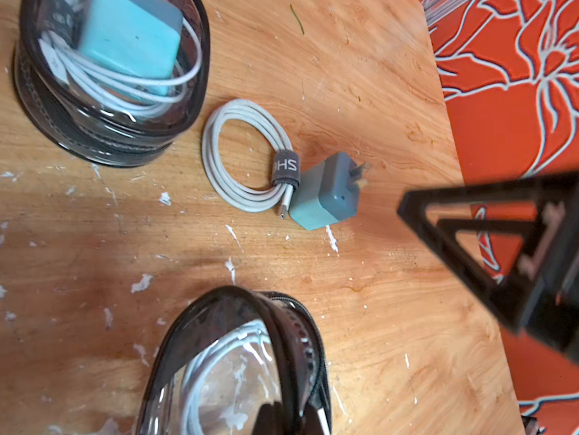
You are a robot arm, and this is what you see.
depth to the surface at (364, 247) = 12.0 inches
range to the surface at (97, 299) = 5.8 inches
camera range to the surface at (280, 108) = 10.7 inches
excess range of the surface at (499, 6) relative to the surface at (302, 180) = 14.4 inches
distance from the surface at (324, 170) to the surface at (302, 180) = 0.8 inches
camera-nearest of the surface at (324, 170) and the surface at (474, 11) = the surface at (324, 170)
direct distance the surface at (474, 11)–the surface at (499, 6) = 1.7 inches
